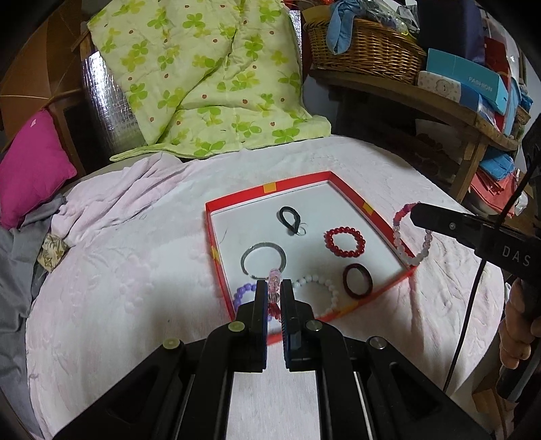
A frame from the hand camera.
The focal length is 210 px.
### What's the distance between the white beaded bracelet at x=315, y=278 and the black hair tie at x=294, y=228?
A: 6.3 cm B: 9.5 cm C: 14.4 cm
B: 9.5 cm

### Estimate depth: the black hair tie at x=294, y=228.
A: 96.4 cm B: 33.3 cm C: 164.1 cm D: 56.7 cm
B: 33.3 cm

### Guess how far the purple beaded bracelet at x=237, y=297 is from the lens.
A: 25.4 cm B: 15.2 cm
A: 25.4 cm

